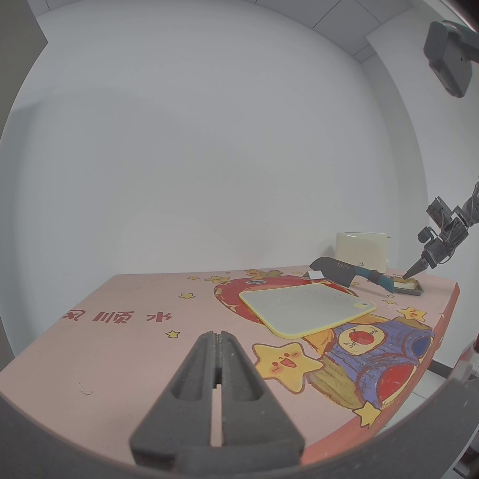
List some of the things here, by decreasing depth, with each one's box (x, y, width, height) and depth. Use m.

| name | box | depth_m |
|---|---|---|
| black knife | [310, 257, 85, 36] | 0.442 |
| white cutting board | [240, 284, 136, 55] | 0.292 |

